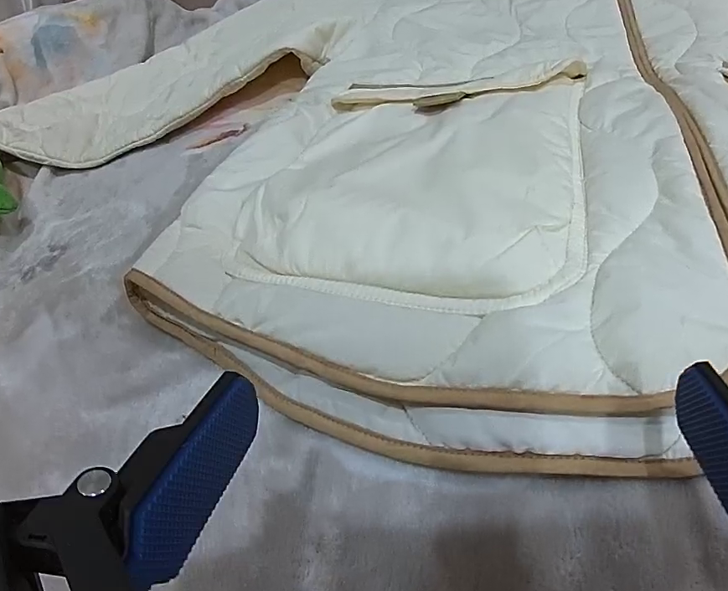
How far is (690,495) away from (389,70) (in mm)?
335

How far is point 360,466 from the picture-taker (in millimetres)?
165

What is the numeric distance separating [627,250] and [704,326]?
0.043 meters

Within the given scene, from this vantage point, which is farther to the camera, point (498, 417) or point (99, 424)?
point (99, 424)

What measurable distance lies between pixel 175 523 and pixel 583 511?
10.7cm

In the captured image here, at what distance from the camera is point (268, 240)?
9.02 inches

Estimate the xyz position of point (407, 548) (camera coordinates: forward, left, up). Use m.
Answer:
(0.141, -0.010, -0.076)

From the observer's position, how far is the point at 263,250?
0.228 metres

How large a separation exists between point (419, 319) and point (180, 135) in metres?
0.346

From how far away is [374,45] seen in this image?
394 mm

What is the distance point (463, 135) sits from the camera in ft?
0.779

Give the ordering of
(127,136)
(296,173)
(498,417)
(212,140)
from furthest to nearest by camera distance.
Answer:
1. (127,136)
2. (212,140)
3. (296,173)
4. (498,417)

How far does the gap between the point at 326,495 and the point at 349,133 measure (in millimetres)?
204

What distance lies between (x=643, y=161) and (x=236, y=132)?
0.988ft

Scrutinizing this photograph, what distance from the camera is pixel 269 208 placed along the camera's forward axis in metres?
0.243

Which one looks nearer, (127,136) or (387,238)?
(387,238)

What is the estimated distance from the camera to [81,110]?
1.699 feet

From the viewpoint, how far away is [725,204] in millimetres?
162

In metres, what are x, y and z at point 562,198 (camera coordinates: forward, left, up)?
(0.190, -0.078, 0.038)

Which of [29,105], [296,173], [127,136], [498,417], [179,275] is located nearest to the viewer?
[498,417]

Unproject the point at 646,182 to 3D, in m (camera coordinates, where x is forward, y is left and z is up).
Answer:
(0.187, -0.117, 0.046)

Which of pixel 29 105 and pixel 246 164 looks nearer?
pixel 246 164

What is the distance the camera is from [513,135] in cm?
22.7
